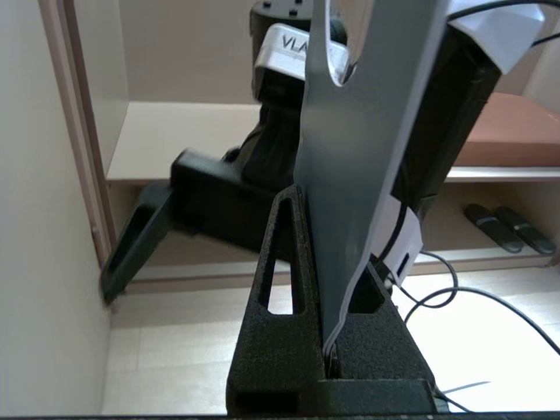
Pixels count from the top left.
What distance is point (7, 398) from the camera at? No need to be exact. Spell it out.

forty-three centimetres

Order point (100, 367) and point (151, 297) by distance to the camera: which is closest?

point (100, 367)

please estimate depth for point (129, 356)
No need to be exact. Spell it out.

ninety-eight centimetres

I'd like to know how much farther point (226, 126) is than point (66, 356) from where the camera is. No need to be exact. Spell it out.

fifty-six centimetres

If I'm looking through this camera, how far away is point (160, 353)? No need to be exact. Spell it out.

one hundred centimetres

